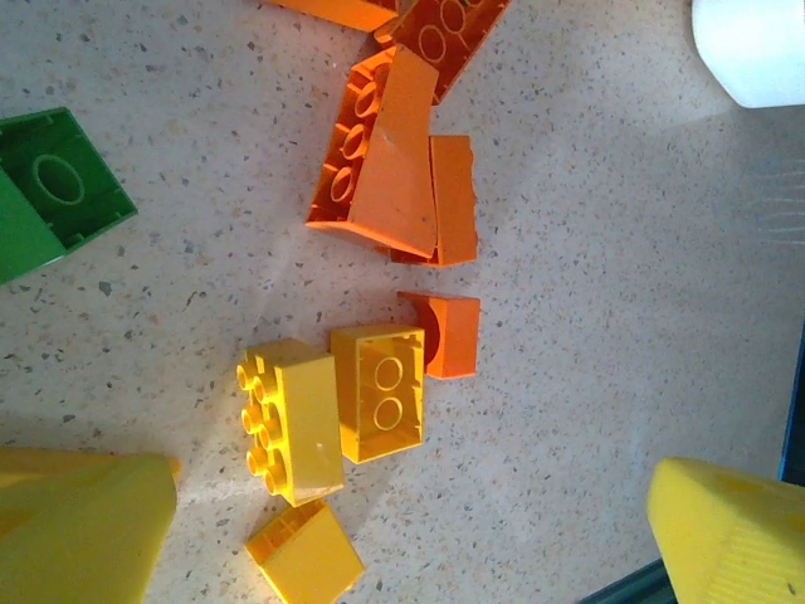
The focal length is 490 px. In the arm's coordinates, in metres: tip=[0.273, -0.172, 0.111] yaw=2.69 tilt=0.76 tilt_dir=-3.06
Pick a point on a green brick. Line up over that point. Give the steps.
Green brick: at (63, 198)
Spot straight below the gripper: (254, 388)
Gap right in the image ≈ -0.046 m
Gap up in the image ≈ 0.056 m
Image right, in the arm's axes = (cos(yaw), sin(yaw)) = (cos(2.69), sin(2.69)) = (-0.900, 0.436)
Image up, in the arm's axes = (-sin(yaw), cos(yaw)) = (-0.436, -0.900)
Move = gap right × image right + gap up × image up = -0.046 × (-0.900, 0.436) + 0.056 × (-0.436, -0.900) = (0.017, -0.070) m
Goal = tip + move = (0.273, -0.172) + (0.017, -0.070) = (0.290, -0.242) m
Length of the move = √(0.017² + (-0.070)²) = 0.072 m
Lined up to begin with (within 0.02 m)? 0.072 ≥ 0.02, so no
